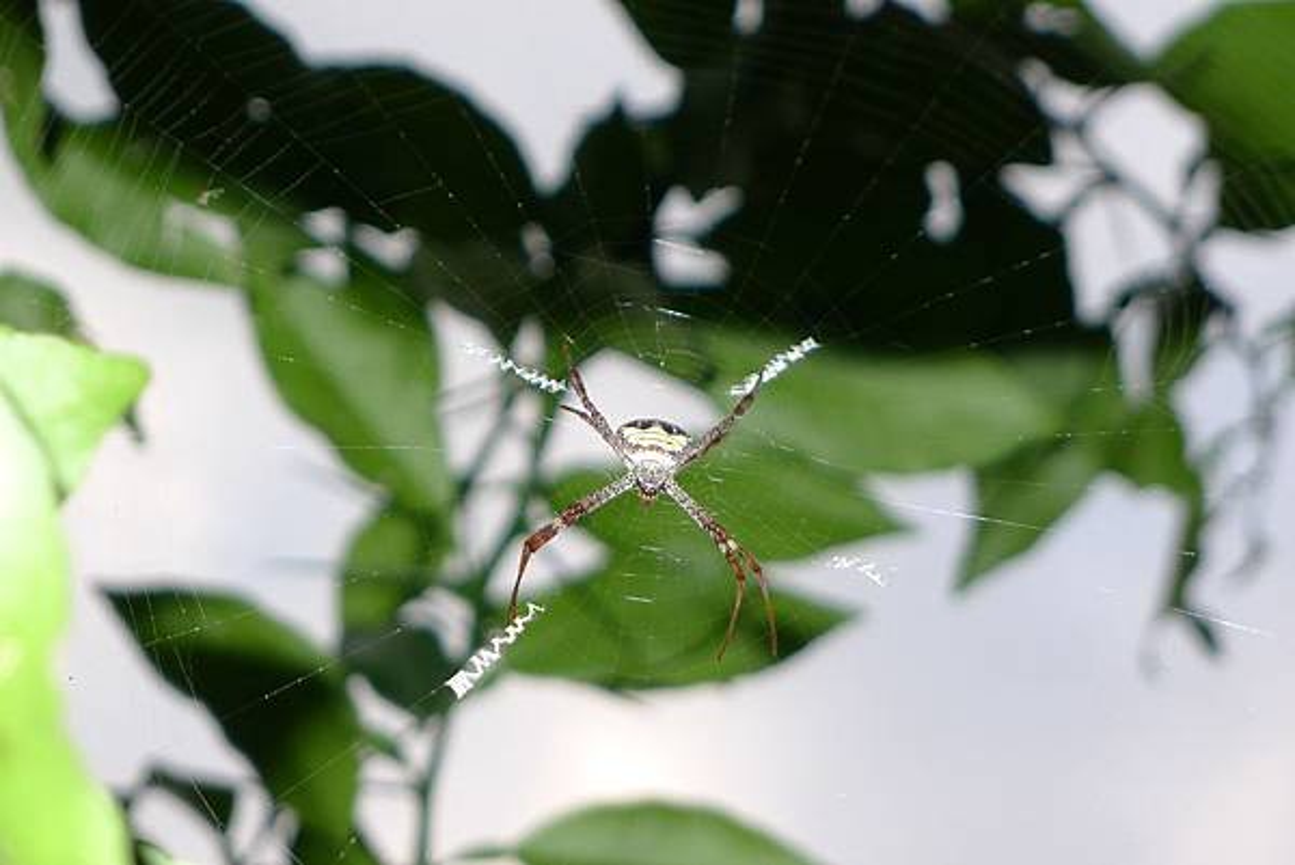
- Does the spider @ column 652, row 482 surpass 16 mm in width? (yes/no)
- yes
